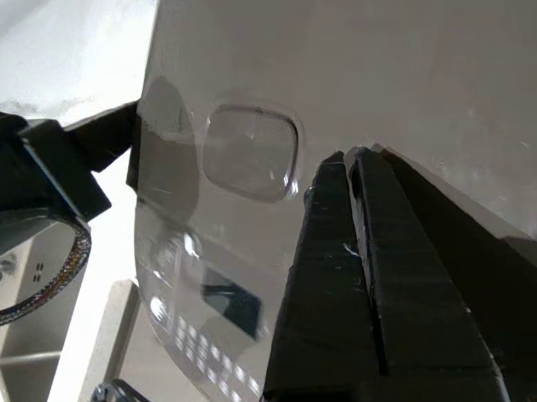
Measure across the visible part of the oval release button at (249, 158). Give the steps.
Physical span ~ 4.2 cm
Edge pixels: (246, 198), (255, 105)
Span in the image = sqrt((255 - 246)**2 + (198 - 105)**2) = 93 px
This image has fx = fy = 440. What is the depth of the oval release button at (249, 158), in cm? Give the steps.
Distance from the camera = focal length * physical span / span in the image = 440 * 4.2 / 93 = 19.9 cm
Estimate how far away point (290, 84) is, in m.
0.185
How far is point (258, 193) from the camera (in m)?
0.194
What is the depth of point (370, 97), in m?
0.154
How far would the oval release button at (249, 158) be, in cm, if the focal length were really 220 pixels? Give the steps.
Distance from the camera = focal length * physical span / span in the image = 220 * 4.2 / 93 = 9.9 cm
